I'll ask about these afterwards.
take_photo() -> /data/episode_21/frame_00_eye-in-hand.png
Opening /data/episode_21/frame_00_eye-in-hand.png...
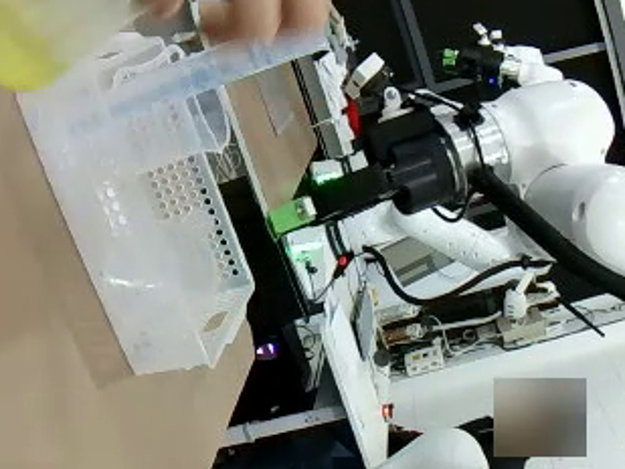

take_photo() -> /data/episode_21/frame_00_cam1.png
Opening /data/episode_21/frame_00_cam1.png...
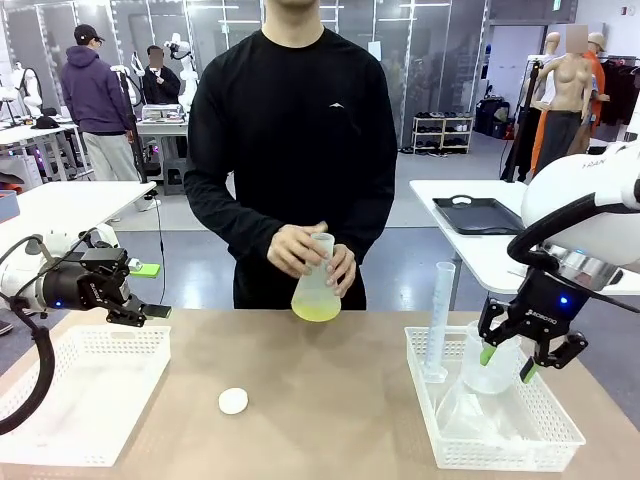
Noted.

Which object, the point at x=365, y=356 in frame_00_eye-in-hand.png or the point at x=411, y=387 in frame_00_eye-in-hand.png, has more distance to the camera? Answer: the point at x=411, y=387 in frame_00_eye-in-hand.png
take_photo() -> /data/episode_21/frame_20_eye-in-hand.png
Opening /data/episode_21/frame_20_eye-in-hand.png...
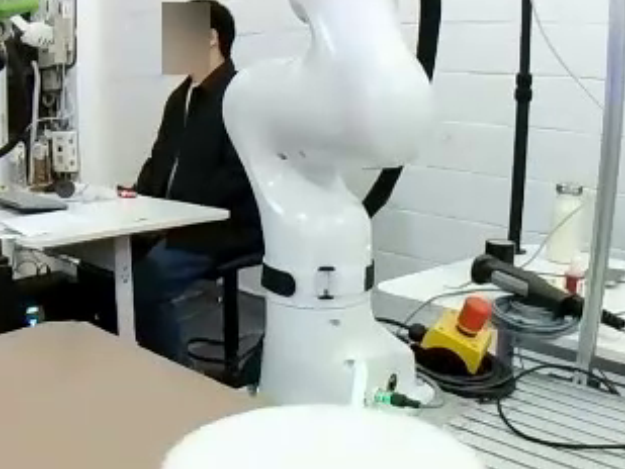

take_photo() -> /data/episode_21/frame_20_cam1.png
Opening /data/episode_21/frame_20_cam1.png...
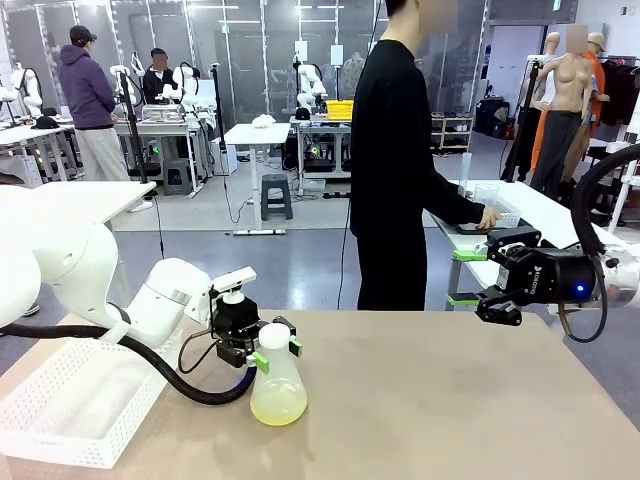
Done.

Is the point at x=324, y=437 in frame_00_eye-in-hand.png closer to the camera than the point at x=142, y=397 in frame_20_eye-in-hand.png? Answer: no
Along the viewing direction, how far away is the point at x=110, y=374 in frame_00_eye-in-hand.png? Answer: 58 cm
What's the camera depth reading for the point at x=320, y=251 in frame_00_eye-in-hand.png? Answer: 204 cm
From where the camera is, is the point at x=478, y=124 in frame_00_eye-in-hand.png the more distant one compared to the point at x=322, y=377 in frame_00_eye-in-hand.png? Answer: no
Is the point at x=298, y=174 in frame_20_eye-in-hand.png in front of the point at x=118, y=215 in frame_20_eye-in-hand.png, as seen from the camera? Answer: yes
